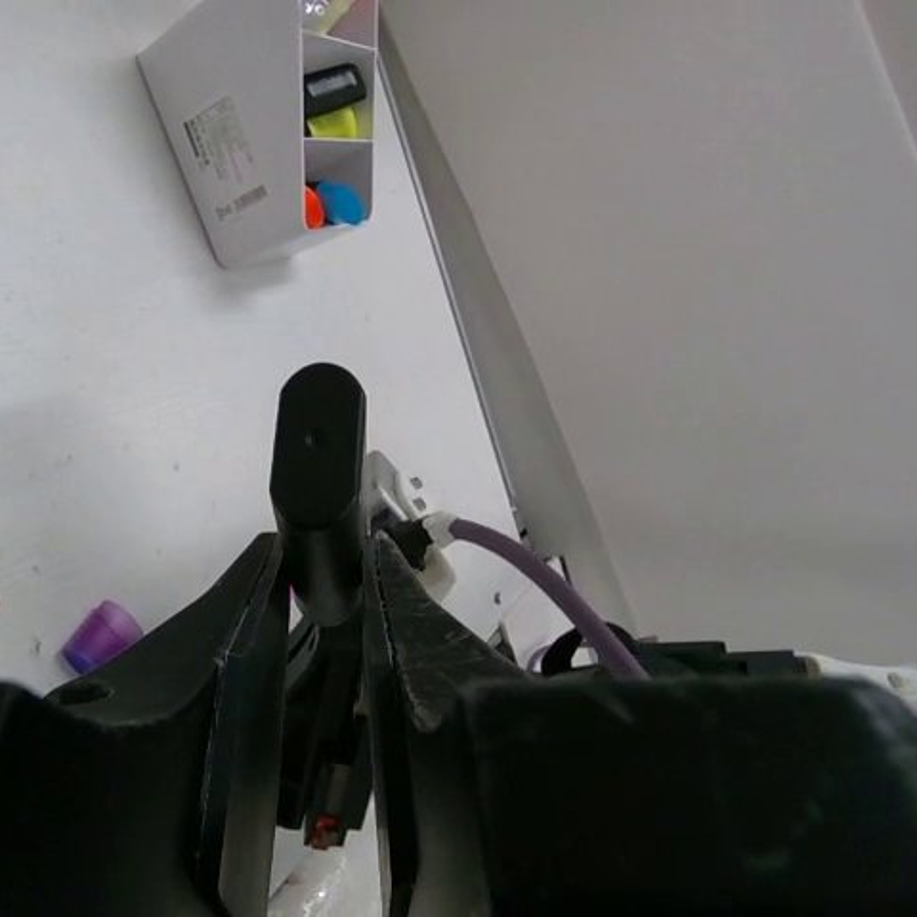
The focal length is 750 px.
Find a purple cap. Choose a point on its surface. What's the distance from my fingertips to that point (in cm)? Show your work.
Where the fingertips would meet: pixel (325, 550), depth ≈ 14.9 cm
Purple cap: pixel (109, 629), depth ≈ 35.1 cm
Ahead = object depth - fingertip depth = 35.1 - 14.9 = 20.2 cm
Right of the fingertips ≈ -11.0 cm
Down from the fingertips ≈ 5.9 cm
Total distance = √(ahead² + right² + down²) = √(20.2² + (-11.0)² + 5.9²) = 23.7 cm
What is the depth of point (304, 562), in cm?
11.7
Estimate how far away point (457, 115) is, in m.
0.809
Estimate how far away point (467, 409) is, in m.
0.761
